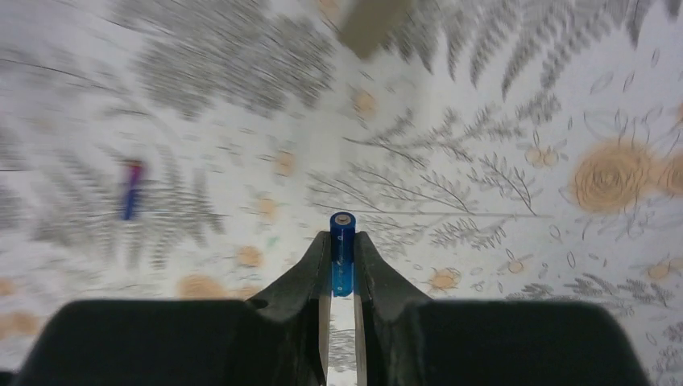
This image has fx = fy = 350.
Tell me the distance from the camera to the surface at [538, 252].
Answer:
In camera coordinates, the surface at [538, 252] has a depth of 9.0 inches.
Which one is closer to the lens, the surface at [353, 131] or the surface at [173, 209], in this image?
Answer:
Checking the surface at [353, 131] against the surface at [173, 209], the one with less depth is the surface at [353, 131].
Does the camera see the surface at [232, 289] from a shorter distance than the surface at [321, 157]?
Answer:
No.
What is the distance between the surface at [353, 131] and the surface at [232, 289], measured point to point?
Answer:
Straight-line distance, the surface at [353, 131] to the surface at [232, 289]: 6.0 inches.
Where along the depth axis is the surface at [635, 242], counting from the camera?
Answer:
In camera coordinates, the surface at [635, 242] has a depth of 8.6 inches.
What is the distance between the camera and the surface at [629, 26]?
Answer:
Seen from the camera, the surface at [629, 26] lies at a depth of 6.9 inches.
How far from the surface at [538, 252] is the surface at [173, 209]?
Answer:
The actual distance between the surface at [173, 209] and the surface at [538, 252] is close to 9.8 inches.
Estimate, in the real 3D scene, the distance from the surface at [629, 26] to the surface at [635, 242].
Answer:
The vector from the surface at [629, 26] to the surface at [635, 242] has a length of 5.1 inches.
